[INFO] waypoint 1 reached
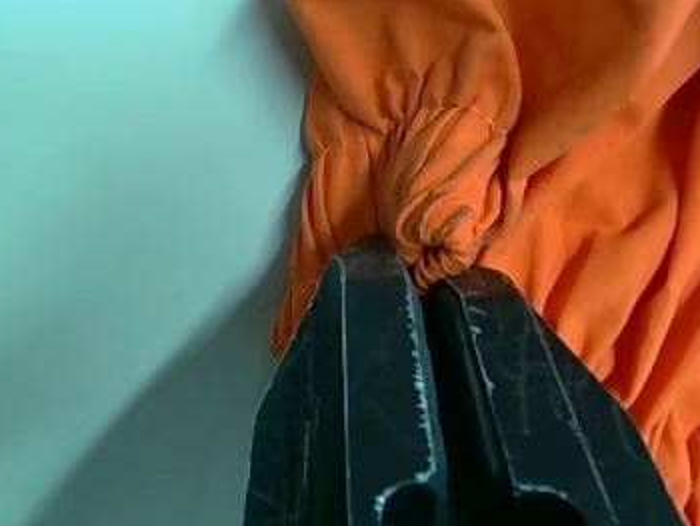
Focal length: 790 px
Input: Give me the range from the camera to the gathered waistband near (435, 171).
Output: 91 mm
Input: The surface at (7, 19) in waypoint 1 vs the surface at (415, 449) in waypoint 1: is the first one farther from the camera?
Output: yes
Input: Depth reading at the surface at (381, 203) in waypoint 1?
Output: 96 mm
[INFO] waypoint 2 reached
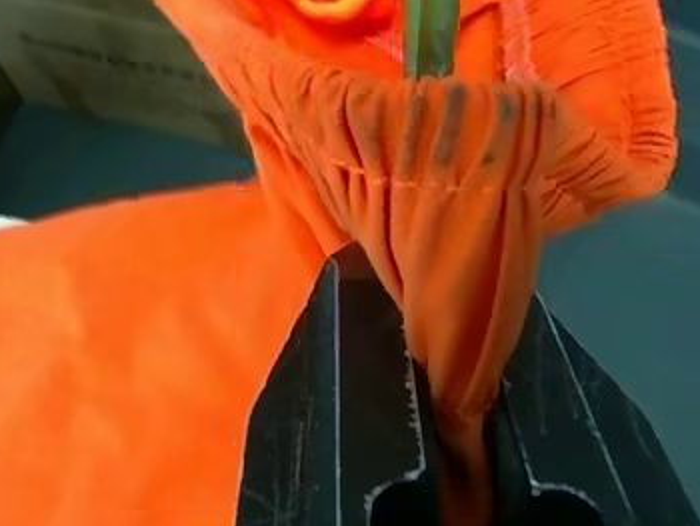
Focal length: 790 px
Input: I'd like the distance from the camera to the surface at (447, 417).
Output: 67 mm
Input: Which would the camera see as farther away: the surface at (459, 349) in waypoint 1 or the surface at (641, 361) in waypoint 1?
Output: the surface at (641, 361) in waypoint 1
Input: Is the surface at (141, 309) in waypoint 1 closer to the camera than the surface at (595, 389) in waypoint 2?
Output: no
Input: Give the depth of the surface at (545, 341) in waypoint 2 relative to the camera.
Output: 69 mm
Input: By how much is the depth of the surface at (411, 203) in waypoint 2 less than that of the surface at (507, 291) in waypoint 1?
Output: 22 mm
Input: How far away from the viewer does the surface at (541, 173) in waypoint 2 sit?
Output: 62 mm
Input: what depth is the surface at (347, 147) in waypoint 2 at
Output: 63 mm
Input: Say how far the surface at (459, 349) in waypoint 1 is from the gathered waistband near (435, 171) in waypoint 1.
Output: 26 mm
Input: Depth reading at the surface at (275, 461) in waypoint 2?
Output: 63 mm
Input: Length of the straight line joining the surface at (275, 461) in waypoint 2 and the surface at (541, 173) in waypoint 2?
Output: 31 mm
